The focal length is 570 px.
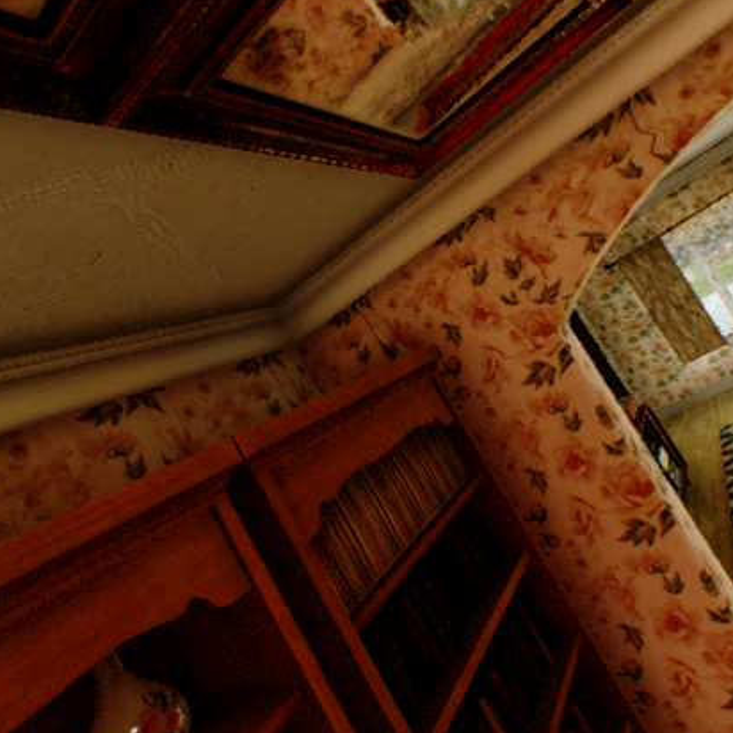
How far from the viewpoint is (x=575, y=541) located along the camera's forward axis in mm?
2696

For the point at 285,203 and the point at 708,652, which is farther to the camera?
the point at 708,652

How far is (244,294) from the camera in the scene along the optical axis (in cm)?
273

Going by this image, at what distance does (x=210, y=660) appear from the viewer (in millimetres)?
1661

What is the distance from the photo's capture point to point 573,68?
2121 millimetres

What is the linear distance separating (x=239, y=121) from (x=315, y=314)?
1775mm

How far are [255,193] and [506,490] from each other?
175 cm

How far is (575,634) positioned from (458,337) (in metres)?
1.44

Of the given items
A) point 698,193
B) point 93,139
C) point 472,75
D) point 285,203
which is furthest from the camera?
point 698,193

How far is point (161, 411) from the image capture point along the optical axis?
245 cm

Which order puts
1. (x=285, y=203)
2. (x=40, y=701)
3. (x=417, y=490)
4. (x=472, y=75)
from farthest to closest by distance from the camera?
(x=417, y=490) > (x=285, y=203) > (x=472, y=75) > (x=40, y=701)

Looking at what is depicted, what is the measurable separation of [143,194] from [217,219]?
37 cm

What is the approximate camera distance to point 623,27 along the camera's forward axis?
2.00m

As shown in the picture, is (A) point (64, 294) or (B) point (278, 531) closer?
(B) point (278, 531)

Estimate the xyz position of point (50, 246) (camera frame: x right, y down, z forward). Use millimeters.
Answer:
(-812, -319, 1521)

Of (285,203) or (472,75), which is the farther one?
(285,203)

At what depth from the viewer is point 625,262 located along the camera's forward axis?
27.8 feet

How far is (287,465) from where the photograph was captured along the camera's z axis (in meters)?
1.79

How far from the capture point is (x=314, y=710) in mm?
1498

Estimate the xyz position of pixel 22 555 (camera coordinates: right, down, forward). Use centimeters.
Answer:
(-62, 34, 112)

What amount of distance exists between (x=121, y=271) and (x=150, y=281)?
0.19 meters

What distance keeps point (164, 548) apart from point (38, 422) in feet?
3.17

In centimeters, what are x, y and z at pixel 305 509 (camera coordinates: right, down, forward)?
(-17, 42, 176)
